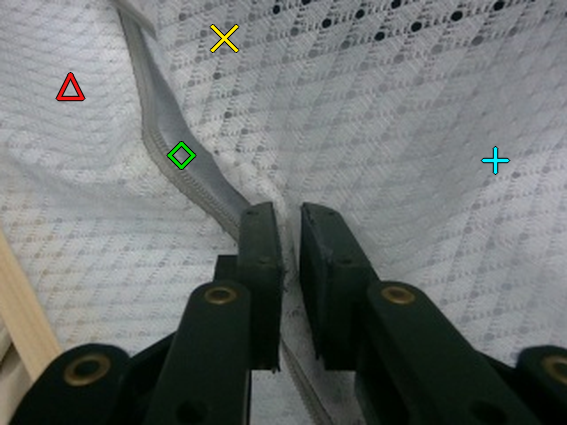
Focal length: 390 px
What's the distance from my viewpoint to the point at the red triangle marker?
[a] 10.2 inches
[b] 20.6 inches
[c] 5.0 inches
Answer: [c] 5.0 inches
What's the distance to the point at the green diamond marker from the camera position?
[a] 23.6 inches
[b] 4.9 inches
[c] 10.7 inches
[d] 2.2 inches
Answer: [b] 4.9 inches
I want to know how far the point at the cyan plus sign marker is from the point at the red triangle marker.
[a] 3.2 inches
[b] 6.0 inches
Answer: [b] 6.0 inches
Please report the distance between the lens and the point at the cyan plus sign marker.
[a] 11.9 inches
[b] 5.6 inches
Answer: [b] 5.6 inches
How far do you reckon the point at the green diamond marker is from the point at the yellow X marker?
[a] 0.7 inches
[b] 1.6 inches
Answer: [b] 1.6 inches
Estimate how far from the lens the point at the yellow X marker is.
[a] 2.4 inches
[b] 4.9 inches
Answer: [b] 4.9 inches
